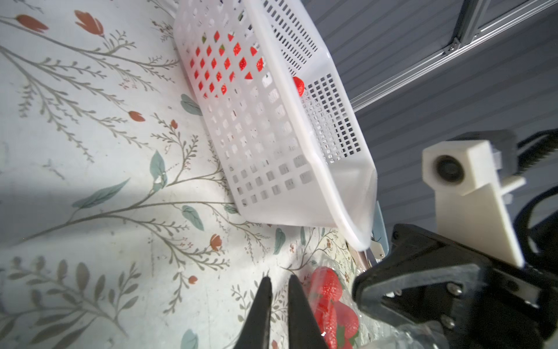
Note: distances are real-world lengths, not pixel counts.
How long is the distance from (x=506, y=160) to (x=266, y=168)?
14.5cm

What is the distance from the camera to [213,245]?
0.155 m

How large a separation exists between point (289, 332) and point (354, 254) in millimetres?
386

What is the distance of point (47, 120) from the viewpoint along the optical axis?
0.327 ft

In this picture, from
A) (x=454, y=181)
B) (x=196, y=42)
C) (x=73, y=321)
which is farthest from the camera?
(x=196, y=42)

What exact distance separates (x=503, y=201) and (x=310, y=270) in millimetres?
201

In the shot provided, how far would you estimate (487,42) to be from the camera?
60.3 cm

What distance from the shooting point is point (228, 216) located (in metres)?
0.177

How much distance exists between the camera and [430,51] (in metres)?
0.642

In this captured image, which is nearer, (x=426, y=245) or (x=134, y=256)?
(x=134, y=256)

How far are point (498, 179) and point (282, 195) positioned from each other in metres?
0.133

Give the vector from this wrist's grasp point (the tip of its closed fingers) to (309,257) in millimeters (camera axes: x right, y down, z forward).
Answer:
(43, 58, 177)

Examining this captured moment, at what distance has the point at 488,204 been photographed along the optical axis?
12.5 centimetres

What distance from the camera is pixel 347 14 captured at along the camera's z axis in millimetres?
443

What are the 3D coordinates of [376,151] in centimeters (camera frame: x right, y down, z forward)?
(37.9, -8.3, 75.6)

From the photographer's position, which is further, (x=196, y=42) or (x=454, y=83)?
(x=454, y=83)

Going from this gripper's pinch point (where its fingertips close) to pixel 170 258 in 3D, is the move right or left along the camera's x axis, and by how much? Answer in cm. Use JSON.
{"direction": "left", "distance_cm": 6.9}

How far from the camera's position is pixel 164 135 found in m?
0.152

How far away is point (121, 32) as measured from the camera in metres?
0.150

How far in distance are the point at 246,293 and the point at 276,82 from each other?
155 millimetres

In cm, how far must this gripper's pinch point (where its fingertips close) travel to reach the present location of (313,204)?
4.7

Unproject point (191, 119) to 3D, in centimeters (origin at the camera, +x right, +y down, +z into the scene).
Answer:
(-8.0, -4.8, 18.0)

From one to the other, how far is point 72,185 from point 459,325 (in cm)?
23.2

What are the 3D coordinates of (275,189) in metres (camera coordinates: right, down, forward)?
(-0.002, 0.010, 0.139)

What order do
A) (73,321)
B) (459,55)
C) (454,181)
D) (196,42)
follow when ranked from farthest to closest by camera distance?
(459,55), (196,42), (454,181), (73,321)

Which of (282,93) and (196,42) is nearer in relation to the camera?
(282,93)

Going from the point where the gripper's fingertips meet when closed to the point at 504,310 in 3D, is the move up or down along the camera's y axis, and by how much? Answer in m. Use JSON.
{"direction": "down", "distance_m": 0.026}
